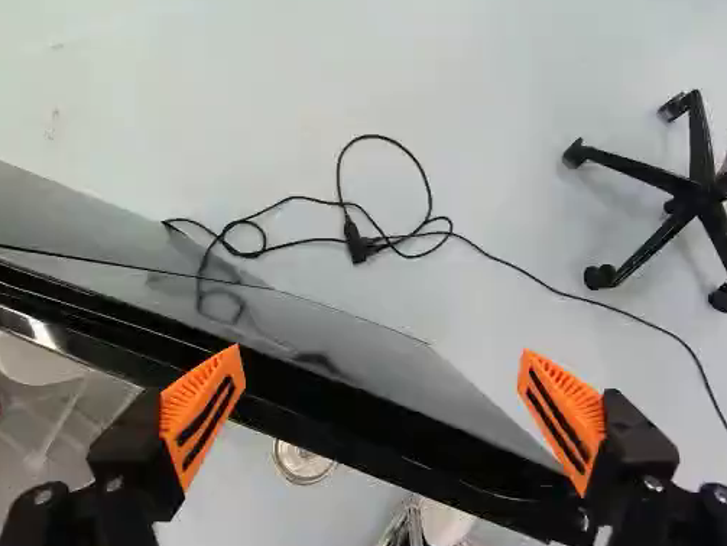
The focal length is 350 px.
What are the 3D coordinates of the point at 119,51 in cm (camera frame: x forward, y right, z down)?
(115.3, -78.6, -71.6)

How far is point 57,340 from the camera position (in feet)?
0.686

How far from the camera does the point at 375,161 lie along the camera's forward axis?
3.462 ft

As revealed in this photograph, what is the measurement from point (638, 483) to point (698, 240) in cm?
126.6

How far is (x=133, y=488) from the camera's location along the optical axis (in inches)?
4.13

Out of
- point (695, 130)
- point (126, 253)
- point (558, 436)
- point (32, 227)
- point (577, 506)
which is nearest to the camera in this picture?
point (558, 436)

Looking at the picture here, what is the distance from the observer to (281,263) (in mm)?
1039

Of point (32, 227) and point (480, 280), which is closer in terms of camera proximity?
point (32, 227)

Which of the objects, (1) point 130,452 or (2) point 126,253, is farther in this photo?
(2) point 126,253

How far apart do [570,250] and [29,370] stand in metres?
1.132

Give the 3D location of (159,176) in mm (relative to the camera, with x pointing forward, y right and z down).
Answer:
(1094, -622, -293)

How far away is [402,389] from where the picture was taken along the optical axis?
0.259 meters

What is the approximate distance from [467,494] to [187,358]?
182 mm

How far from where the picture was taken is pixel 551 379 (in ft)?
0.470

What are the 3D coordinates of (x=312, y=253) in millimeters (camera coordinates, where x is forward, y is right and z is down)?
(1037, -148, -57)

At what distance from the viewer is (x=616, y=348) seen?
37.25 inches

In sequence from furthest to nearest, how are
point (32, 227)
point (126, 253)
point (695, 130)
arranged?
point (695, 130)
point (126, 253)
point (32, 227)

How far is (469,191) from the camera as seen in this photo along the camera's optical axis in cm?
102.7

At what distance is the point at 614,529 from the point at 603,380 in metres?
1.081

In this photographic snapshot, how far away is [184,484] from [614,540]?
138 millimetres

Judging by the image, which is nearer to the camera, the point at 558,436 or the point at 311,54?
the point at 558,436

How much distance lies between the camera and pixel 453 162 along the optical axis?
1.040 meters

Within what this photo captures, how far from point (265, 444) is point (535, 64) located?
1392 mm
